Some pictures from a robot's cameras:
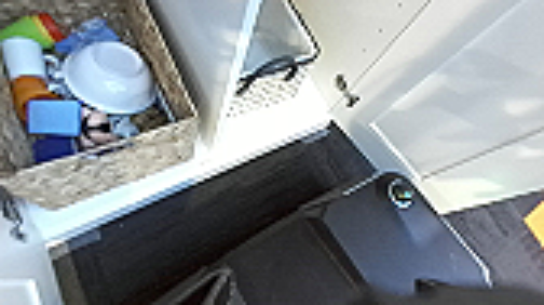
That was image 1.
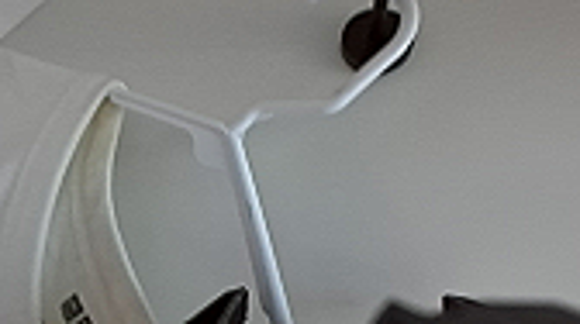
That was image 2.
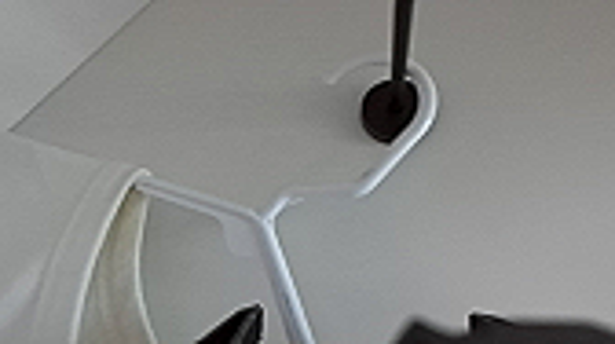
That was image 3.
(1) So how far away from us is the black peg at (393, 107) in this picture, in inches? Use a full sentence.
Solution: Relative to the camera, the black peg at (393, 107) sits at a depth of 8.7in.
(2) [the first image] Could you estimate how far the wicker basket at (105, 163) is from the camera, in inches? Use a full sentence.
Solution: The camera sees the wicker basket at (105, 163) at a depth of 19.7in.
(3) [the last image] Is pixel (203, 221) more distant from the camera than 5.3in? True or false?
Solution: True
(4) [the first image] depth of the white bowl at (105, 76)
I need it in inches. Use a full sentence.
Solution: The white bowl at (105, 76) is at a depth of 23.3in.
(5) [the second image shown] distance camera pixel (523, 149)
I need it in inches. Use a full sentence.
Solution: The range from the camera to pixel (523, 149) is 6.9in.
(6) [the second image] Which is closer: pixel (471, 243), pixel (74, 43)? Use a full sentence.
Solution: From the camera's viewpoint, the closer of pixel (471, 243) and pixel (74, 43) is pixel (471, 243).
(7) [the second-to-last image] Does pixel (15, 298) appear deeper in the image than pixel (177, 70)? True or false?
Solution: False
